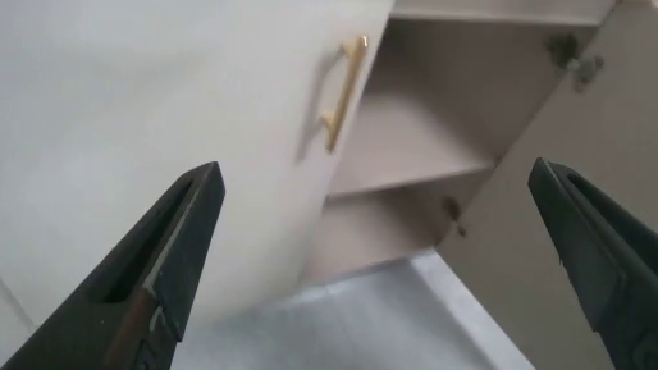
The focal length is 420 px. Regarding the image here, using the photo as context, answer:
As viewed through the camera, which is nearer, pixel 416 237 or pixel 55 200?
pixel 55 200

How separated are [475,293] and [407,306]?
169 mm

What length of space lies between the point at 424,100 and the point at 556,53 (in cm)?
29.0

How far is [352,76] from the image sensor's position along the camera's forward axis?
1.374 feet

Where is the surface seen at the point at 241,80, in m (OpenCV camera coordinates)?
(-0.077, -0.093, 0.375)

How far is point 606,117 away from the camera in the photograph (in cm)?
60.8

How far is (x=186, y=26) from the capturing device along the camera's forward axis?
1.034ft

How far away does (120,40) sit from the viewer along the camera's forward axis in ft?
1.001

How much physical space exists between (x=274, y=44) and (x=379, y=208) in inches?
29.09

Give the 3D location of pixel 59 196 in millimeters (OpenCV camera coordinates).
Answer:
(-247, 11, 390)

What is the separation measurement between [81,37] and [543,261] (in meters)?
0.783

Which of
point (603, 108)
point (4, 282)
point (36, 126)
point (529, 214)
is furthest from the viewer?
point (529, 214)

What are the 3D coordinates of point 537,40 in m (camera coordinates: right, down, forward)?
(0.362, -0.251, 0.700)

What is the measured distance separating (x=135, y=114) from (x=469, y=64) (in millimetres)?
698

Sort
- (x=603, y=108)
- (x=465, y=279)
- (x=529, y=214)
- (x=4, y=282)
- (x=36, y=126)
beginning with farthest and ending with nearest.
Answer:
1. (x=465, y=279)
2. (x=529, y=214)
3. (x=603, y=108)
4. (x=4, y=282)
5. (x=36, y=126)

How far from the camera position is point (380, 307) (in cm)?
99.0

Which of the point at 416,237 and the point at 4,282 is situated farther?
the point at 416,237

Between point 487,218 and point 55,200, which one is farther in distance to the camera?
point 487,218

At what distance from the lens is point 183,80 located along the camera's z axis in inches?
13.77

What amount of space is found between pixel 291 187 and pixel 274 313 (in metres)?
0.471

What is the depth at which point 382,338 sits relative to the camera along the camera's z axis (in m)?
0.940

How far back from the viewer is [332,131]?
1.549 feet

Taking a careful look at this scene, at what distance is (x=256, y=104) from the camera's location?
1.331ft
